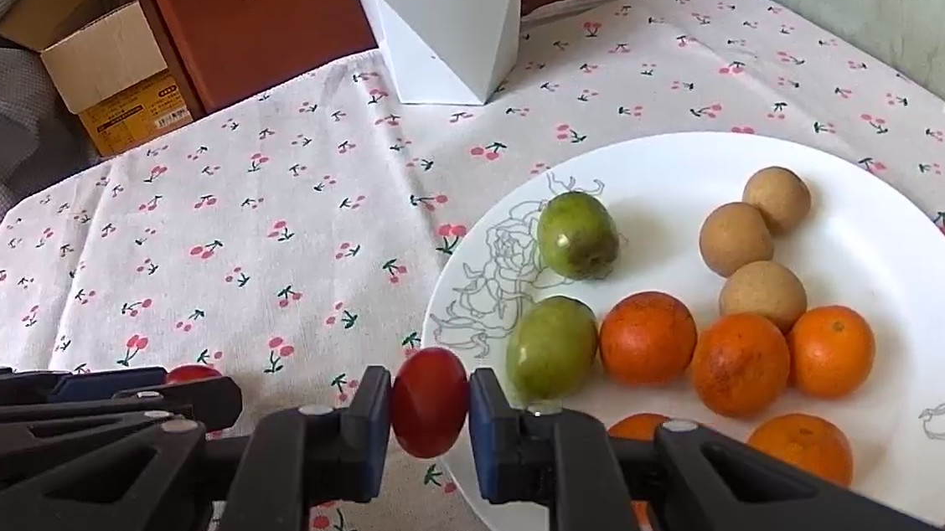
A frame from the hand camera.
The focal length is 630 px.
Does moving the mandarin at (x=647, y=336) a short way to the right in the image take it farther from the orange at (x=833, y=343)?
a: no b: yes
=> a
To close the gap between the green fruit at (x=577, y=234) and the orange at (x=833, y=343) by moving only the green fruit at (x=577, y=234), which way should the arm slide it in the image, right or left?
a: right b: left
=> a
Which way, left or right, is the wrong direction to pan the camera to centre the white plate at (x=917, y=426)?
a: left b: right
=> a
